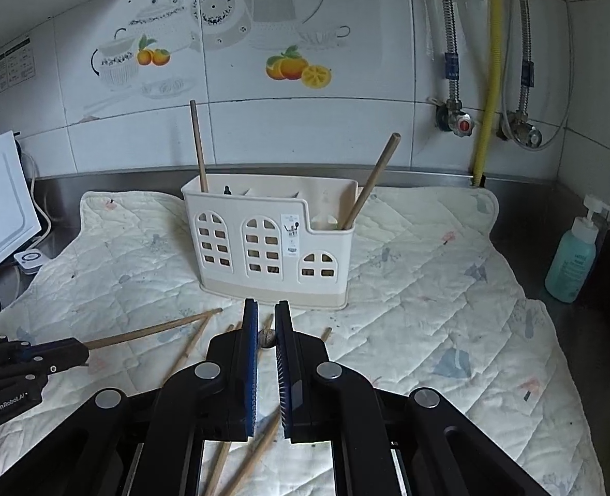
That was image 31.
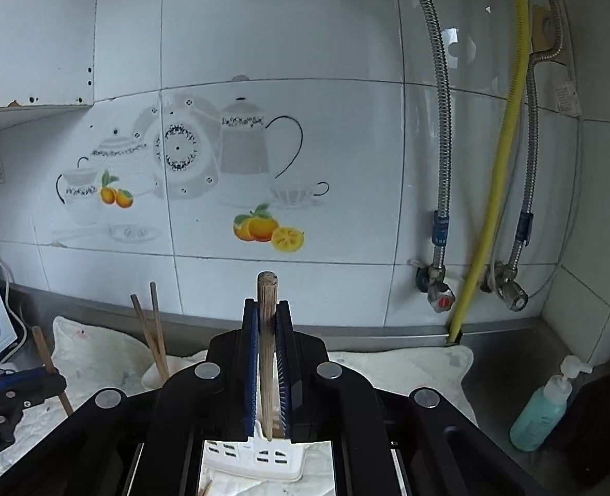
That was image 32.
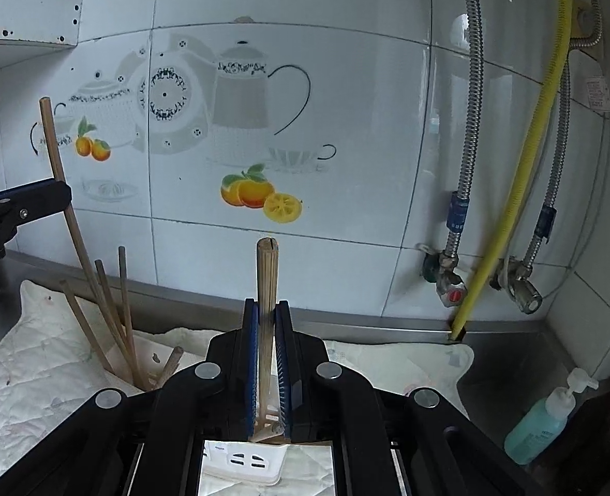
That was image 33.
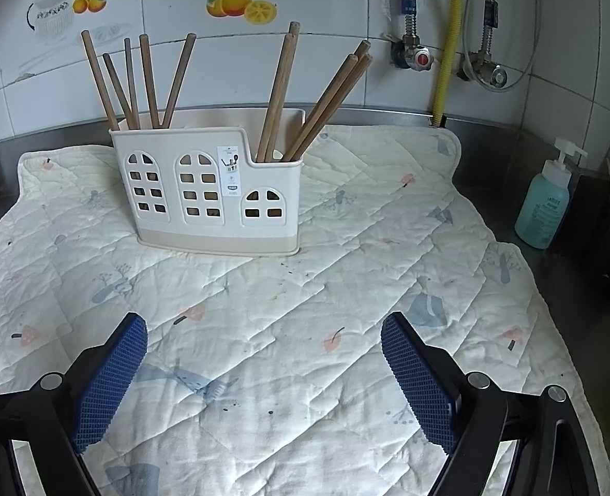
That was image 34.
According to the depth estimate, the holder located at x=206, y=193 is 29.5 centimetres from the camera.
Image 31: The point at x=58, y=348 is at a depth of 17.5 centimetres.
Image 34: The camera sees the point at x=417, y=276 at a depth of 32.3 centimetres.
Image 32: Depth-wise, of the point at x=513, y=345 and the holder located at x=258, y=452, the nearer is the holder located at x=258, y=452.
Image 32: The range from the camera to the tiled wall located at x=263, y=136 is 39.4 centimetres.
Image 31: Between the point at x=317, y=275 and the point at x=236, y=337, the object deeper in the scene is the point at x=317, y=275.
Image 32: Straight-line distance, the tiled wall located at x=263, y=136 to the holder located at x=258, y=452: 39.1 centimetres.
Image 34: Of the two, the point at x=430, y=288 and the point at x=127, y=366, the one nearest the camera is the point at x=127, y=366.
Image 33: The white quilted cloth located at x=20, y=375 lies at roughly 31.6 centimetres from the camera.
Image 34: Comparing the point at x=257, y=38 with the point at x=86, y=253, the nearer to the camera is the point at x=86, y=253.
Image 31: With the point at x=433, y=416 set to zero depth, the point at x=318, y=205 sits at 30.9 centimetres.
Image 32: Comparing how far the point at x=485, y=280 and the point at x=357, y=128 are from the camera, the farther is the point at x=485, y=280.
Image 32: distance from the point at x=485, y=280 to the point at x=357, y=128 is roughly 30.7 centimetres
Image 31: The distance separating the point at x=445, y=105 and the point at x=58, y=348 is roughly 56.2 centimetres.
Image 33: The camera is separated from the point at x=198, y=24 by 28.5 centimetres.
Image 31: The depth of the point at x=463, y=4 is 34.3 centimetres.
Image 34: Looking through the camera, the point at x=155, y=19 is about 33.7 centimetres away.
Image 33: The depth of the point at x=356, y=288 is 42.6 centimetres.
